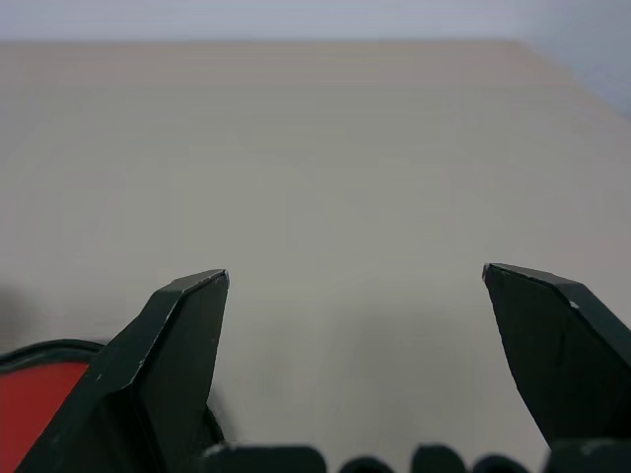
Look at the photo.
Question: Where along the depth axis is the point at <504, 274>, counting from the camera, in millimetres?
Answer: 94 mm

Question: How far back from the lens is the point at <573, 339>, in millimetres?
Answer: 69 mm

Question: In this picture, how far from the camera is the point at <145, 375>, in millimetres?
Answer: 60 mm

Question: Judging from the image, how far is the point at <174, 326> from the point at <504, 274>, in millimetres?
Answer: 76 mm

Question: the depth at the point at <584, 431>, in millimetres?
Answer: 67 mm

